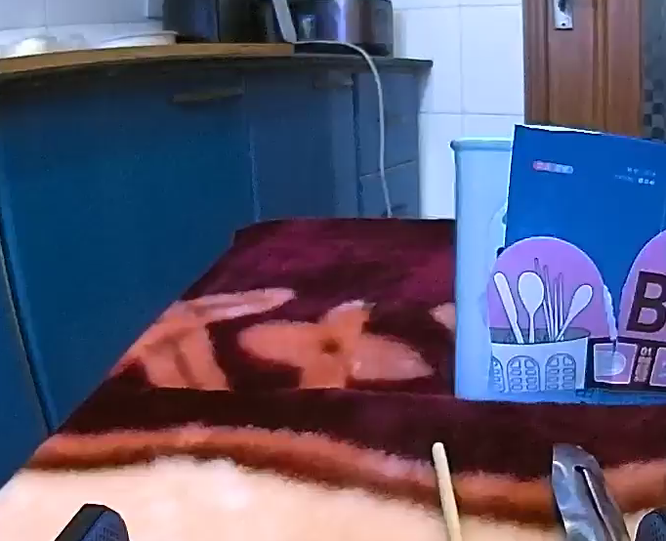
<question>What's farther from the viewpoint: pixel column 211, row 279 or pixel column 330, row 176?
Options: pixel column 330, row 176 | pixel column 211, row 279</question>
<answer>pixel column 330, row 176</answer>
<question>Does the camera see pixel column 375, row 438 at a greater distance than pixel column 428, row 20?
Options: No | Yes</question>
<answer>No</answer>
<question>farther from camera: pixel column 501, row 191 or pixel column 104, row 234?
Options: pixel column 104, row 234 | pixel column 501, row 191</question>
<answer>pixel column 104, row 234</answer>
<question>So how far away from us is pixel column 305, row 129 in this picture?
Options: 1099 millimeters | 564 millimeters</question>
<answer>1099 millimeters</answer>
